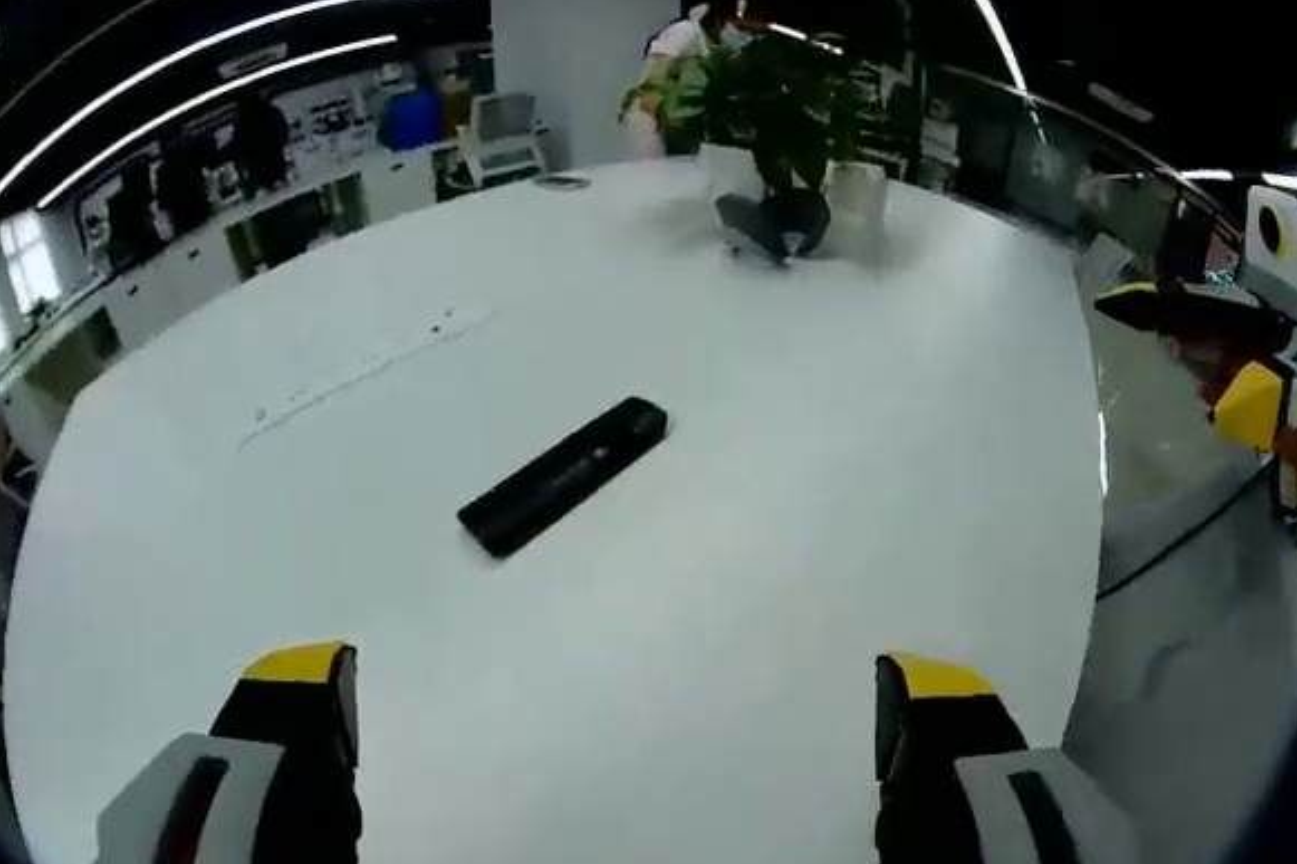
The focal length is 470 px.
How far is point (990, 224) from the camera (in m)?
0.938
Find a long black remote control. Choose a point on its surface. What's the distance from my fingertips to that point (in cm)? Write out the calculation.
Where the fingertips would meet: at (612, 603), depth ≈ 12.4 cm
Long black remote control: at (505, 516), depth ≈ 26.3 cm
Forward = object depth - fingertip depth = 26.3 - 12.4 = 13.9 cm
Right of the fingertips ≈ -6.4 cm
Down from the fingertips ≈ 0.4 cm
Straight-line distance = √(forward² + right² + down²) = √(13.9² + (-6.4)² + 0.4²) = 15.3 cm
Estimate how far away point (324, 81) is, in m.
2.894
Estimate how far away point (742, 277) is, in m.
0.528
